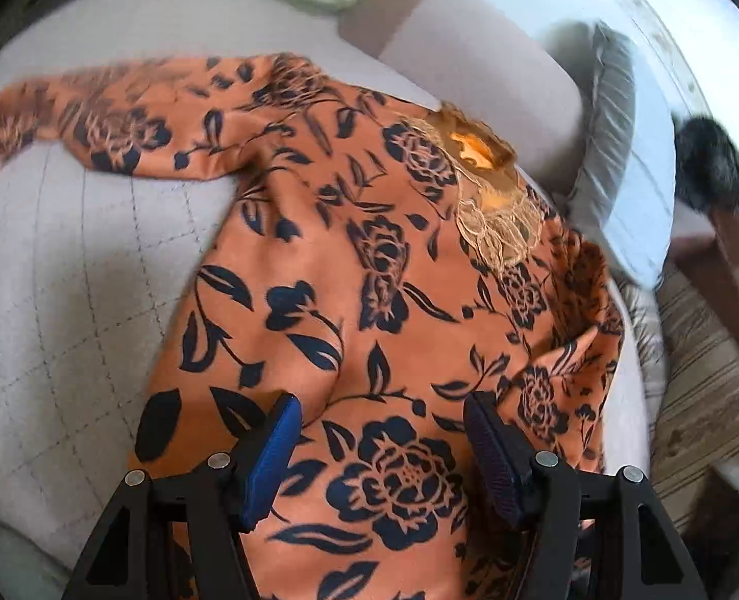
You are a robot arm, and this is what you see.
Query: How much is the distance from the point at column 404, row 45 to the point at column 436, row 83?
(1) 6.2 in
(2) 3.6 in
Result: (2) 3.6 in
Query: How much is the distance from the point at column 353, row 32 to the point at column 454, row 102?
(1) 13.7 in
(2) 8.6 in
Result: (2) 8.6 in
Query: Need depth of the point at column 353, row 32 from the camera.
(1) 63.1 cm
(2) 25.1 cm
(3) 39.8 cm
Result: (3) 39.8 cm
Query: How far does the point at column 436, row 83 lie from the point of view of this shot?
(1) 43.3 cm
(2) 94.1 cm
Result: (1) 43.3 cm
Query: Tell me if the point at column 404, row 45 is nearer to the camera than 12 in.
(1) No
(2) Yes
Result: (1) No
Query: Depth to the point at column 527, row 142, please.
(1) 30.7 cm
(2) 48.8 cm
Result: (2) 48.8 cm
